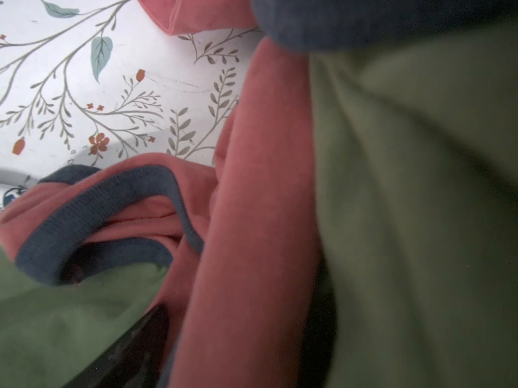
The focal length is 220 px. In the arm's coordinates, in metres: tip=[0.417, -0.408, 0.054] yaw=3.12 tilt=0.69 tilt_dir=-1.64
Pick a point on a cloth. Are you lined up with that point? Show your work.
Cloth: at (178, 193)
Going straight down, the gripper lands at: (265, 297)
Error right in the picture ≈ -0.043 m
Error up in the picture ≈ 0.051 m
Picture right, in the arm's axes = (cos(yaw), sin(yaw)) = (cos(3.12), sin(3.12)) = (-1.000, 0.022)
Picture up, in the arm's axes = (-sin(yaw), cos(yaw)) = (-0.022, -1.000)
Move = error right × picture right + error up × picture up = -0.043 × (-1.000, 0.022) + 0.051 × (-0.022, -1.000) = (0.042, -0.052) m
Target = tip + move = (0.417, -0.408) + (0.042, -0.052) = (0.459, -0.460) m
Distance to move = √(0.042² + (-0.052)²) = 0.067 m
Lined up (within 0.02 m)? 0.067 ≥ 0.02, so no
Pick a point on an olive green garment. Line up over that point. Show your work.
Olive green garment: at (30, 332)
Going straight down, the gripper lands at: (265, 297)
Error right in the picture ≈ -0.111 m
Error up in the picture ≈ -0.008 m
Picture right, in the arm's axes = (cos(yaw), sin(yaw)) = (cos(3.12), sin(3.12)) = (-1.000, 0.022)
Picture up, in the arm's axes = (-sin(yaw), cos(yaw)) = (-0.022, -1.000)
Move = error right × picture right + error up × picture up = -0.111 × (-1.000, 0.022) + (-0.008) × (-0.022, -1.000) = (0.111, 0.006) m
Target = tip + move = (0.417, -0.408) + (0.111, 0.006) = (0.528, -0.402) m
Distance to move = √(0.111² + 0.006²) = 0.111 m
Already lined up (within 0.02 m)? 0.111 ≥ 0.02, so no
